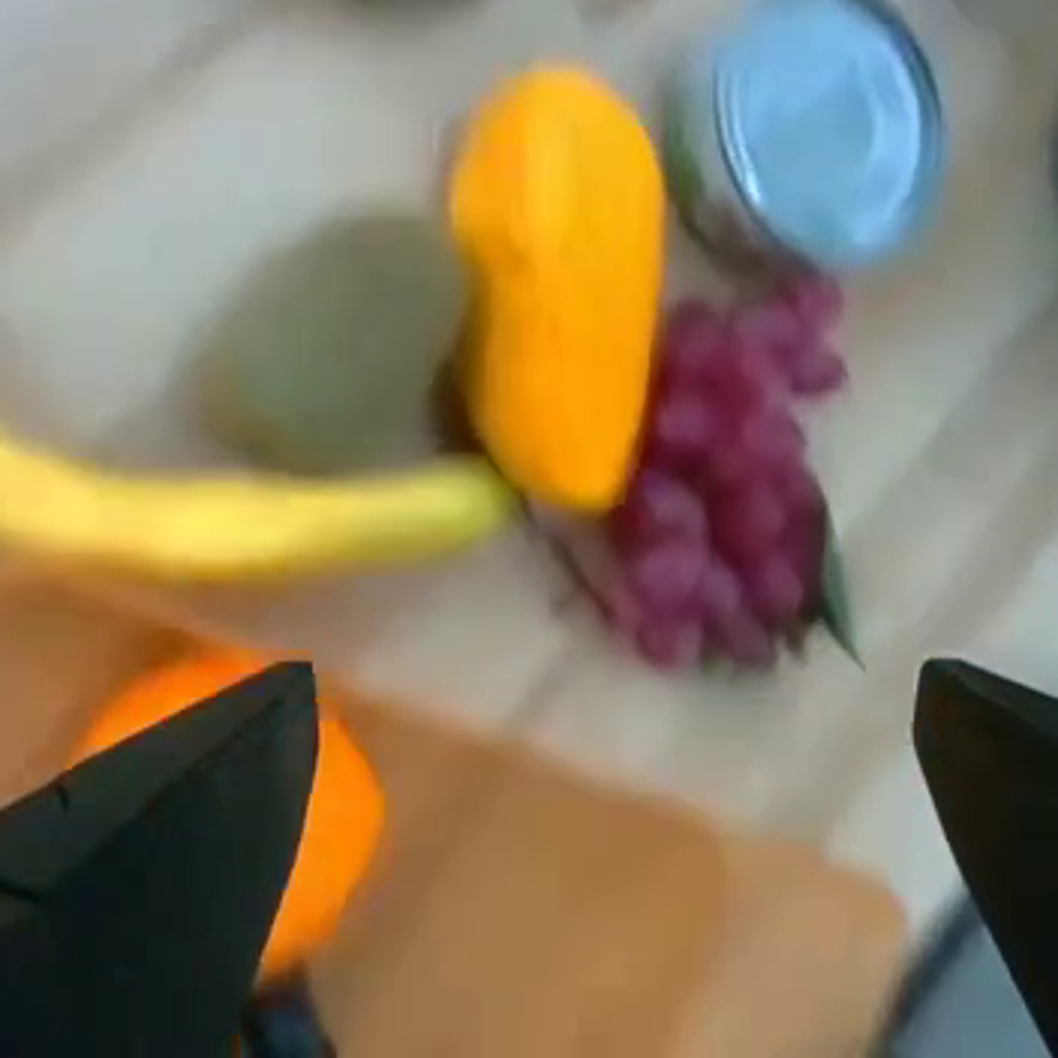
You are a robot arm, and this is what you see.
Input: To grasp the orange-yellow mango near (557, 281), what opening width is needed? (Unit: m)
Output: ~0.049 meters
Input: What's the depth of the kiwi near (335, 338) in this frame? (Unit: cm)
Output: ~22.1 centimeters
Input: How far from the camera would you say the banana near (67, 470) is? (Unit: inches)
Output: ~8.2 inches
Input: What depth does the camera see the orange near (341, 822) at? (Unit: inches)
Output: ~8.4 inches
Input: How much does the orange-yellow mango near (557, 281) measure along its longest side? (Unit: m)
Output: ~0.108 meters
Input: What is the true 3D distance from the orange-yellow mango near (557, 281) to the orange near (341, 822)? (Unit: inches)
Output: ~5.3 inches
